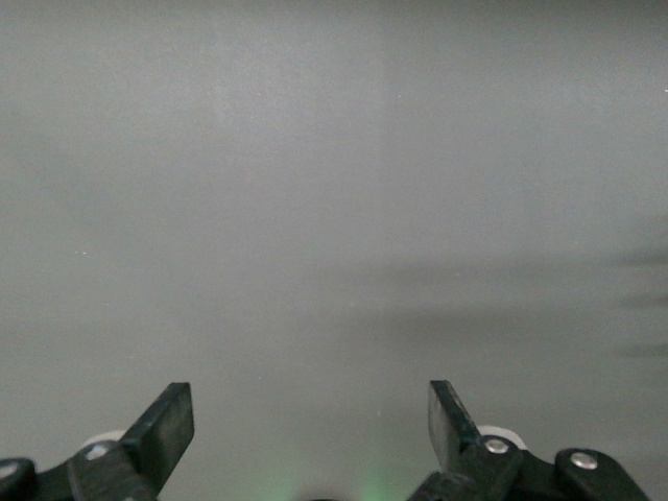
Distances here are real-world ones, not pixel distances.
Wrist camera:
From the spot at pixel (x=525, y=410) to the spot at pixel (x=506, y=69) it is 499 mm.
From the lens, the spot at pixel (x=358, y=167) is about 543 mm away.
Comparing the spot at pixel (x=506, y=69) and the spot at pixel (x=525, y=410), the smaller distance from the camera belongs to the spot at pixel (x=506, y=69).
